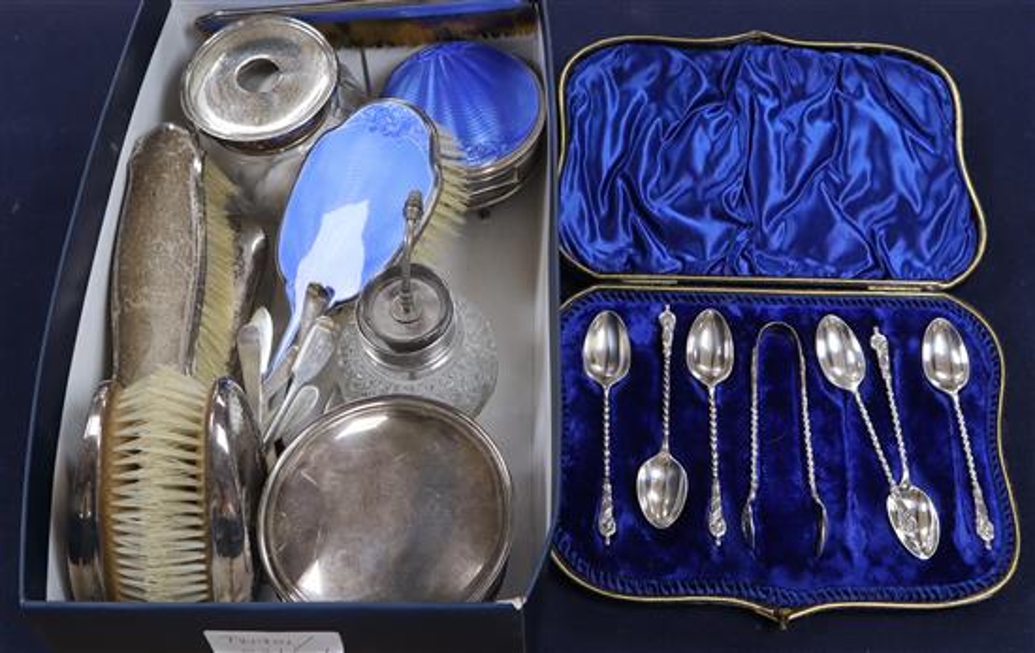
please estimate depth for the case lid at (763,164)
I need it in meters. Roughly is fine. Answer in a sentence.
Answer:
Measured from the camera, the case lid at (763,164) is 0.68 m away.
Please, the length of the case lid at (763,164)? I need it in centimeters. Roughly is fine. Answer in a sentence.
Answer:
The longest side of the case lid at (763,164) is approximately 20 cm.
